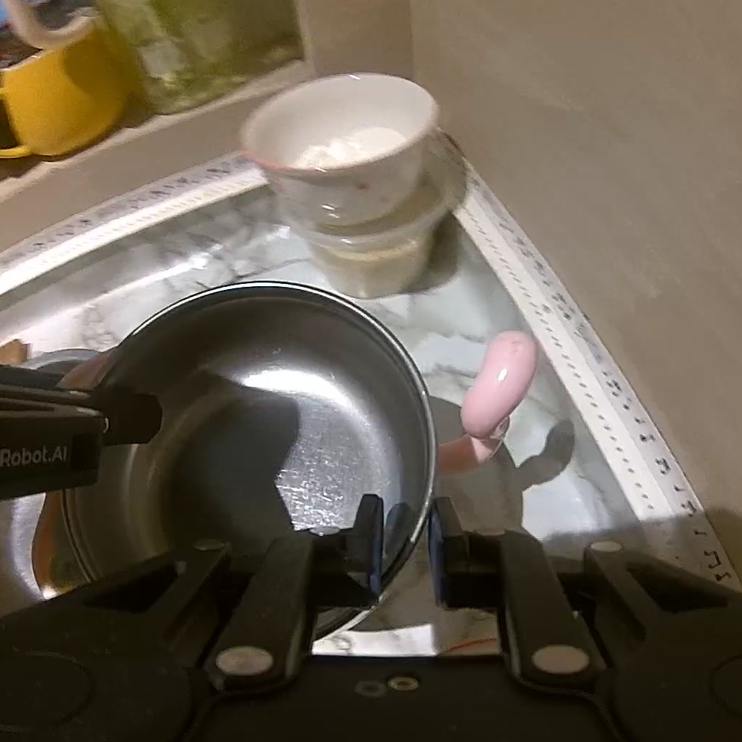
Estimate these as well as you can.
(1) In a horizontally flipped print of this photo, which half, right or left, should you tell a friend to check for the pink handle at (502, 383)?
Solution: Left.
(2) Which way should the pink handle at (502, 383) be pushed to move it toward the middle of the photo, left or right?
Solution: Left.
